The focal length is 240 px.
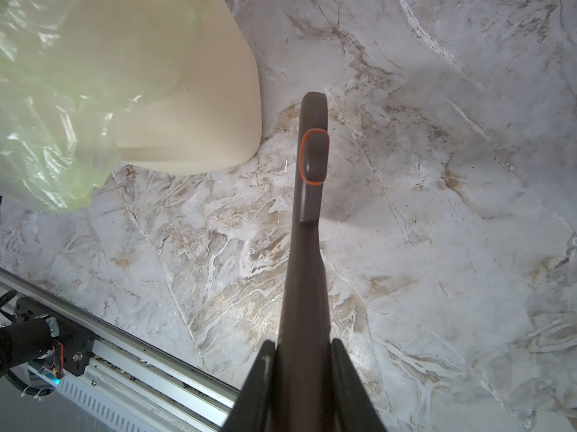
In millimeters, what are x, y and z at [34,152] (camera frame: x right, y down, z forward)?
(-165, -39, 168)

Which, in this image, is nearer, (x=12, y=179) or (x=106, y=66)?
(x=106, y=66)

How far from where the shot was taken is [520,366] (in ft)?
0.82

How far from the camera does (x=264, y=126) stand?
36.9 cm

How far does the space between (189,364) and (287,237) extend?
0.788 feet

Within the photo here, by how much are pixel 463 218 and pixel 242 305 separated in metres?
0.31

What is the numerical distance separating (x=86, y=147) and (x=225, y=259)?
23.0 cm

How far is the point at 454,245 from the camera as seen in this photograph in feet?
0.91

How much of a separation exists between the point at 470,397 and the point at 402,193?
0.23 meters

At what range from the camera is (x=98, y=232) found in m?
0.46

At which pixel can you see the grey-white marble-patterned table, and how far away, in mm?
(448, 187), 285 mm

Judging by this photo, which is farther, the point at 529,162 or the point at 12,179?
the point at 529,162

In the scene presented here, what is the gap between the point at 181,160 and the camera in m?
0.31

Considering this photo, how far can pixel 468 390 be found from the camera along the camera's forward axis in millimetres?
264

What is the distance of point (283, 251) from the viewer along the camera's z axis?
0.34 meters

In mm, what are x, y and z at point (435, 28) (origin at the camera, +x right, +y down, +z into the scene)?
(190, -228, 302)

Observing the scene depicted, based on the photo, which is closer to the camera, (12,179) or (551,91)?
(12,179)

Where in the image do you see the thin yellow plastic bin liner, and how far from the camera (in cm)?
(36,112), 15.1 cm

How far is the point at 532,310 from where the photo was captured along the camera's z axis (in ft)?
0.82
